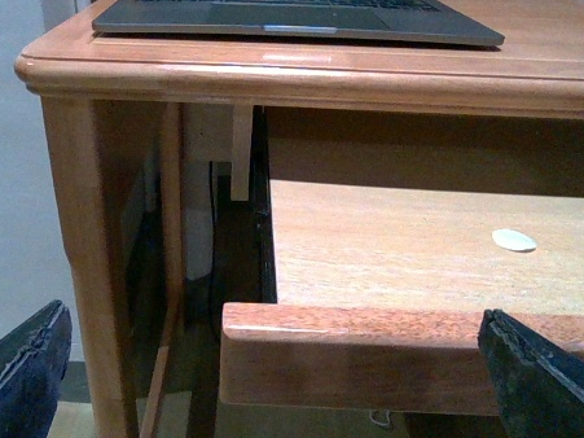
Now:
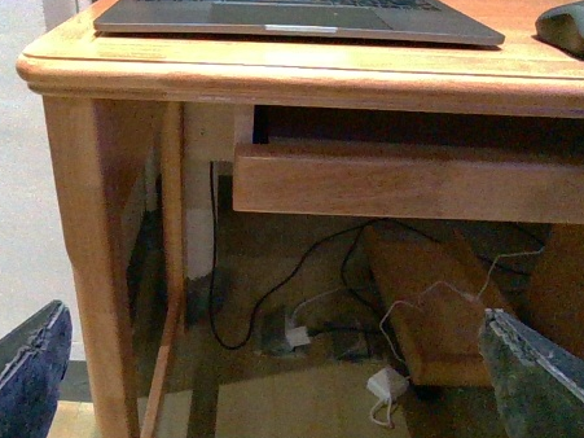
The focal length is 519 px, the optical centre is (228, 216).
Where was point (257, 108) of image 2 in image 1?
[255, 109]
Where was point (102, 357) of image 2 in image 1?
[101, 357]
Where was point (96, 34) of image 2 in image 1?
[94, 34]
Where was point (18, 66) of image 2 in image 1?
[16, 67]
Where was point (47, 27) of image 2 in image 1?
[45, 28]
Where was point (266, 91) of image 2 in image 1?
[264, 92]
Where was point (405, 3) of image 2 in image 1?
[405, 3]
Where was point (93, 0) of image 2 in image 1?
[92, 1]
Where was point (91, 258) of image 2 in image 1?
[89, 259]
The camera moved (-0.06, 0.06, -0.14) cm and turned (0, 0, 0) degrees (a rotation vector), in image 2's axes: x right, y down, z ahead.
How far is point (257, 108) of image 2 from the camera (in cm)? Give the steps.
Match in image 1: (255, 109)
Lens distortion: small
Without the rotation = (255, 109) rotated by (0, 0, 0) degrees = (255, 109)
Disparity in x = 255 - 257 = -2 px, too small to triangulate
Depth by eye ≈ 38.7 cm
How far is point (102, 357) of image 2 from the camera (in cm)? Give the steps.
Match in image 1: (101, 357)
Lens distortion: small
Without the rotation = (101, 357) rotated by (0, 0, 0) degrees = (101, 357)
Disparity in x = 101 - 102 = -1 px, too small to triangulate
Depth by eye ≈ 49.2 cm
